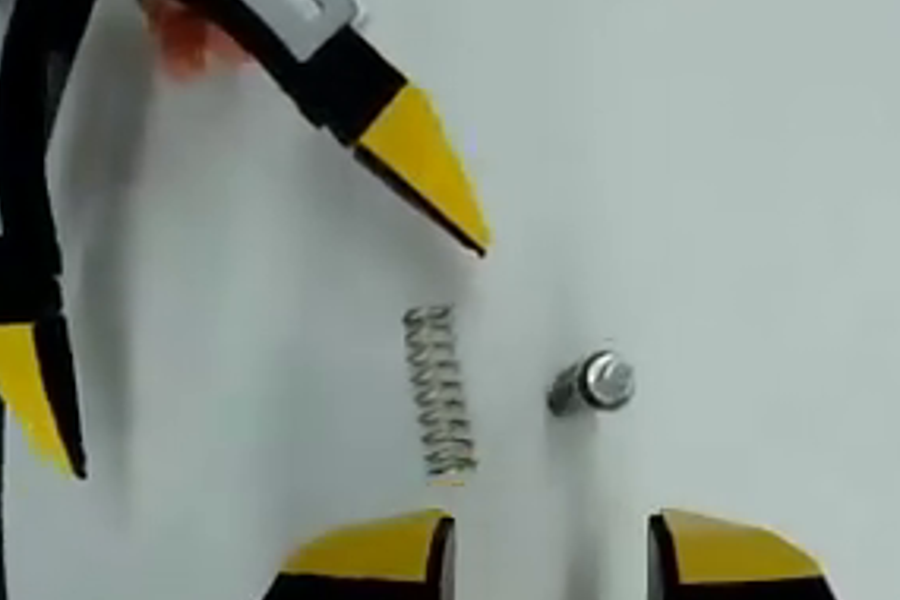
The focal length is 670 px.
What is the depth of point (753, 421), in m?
0.21
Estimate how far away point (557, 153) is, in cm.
23.6
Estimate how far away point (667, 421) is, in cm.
20.9
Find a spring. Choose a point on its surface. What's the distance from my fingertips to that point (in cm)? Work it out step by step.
Where the fingertips would meet: at (545, 539), depth ≈ 12.5 cm
Spring: at (427, 326), depth ≈ 21.0 cm
Ahead = object depth - fingertip depth = 21.0 - 12.5 = 8.5 cm
Right of the fingertips ≈ -3.5 cm
Down from the fingertips ≈ -3.2 cm
Distance = √(ahead² + right² + down²) = √(8.5² + (-3.5)² + (-3.2)²) = 9.7 cm
